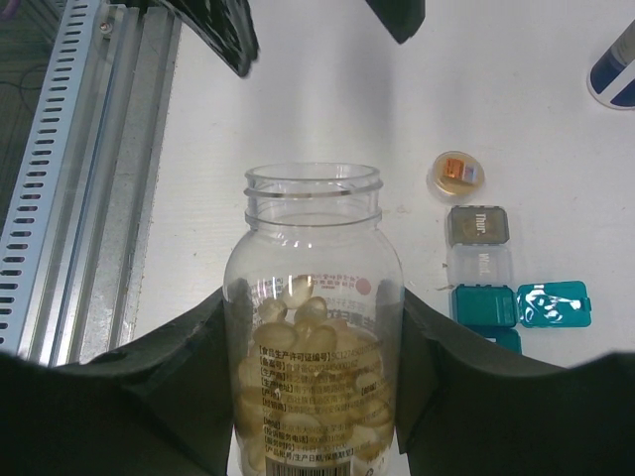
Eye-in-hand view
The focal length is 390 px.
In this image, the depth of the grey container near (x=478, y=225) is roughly 272 mm.
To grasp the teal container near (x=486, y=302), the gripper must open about 27 mm.
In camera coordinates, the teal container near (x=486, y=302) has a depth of 257 mm.
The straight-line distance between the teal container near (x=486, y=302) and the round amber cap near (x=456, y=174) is 104 mm.
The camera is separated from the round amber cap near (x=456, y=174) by 303 mm.
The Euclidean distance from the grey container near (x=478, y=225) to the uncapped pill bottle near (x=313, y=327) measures 219 mm.
